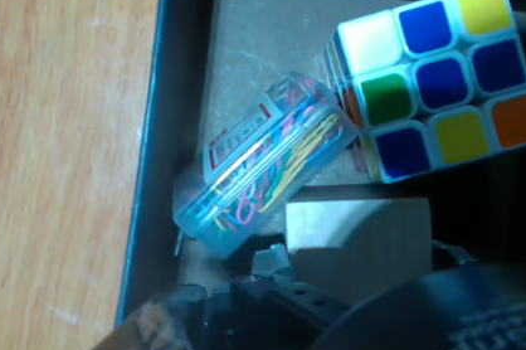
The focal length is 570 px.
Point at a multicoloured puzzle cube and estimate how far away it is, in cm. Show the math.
Position in the image: (428, 73)
Opposite edges: (409, 4), (455, 165)
Span in the image = sqrt((455 - 409)**2 + (165 - 4)**2) = 167 px
Actual span ~ 5.4 cm
Depth = focal length * actual span / span in the image = 570 * 5.4 / 167 = 18.4 cm
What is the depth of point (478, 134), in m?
0.18
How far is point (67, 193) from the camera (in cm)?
24.8
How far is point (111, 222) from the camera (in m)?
0.25
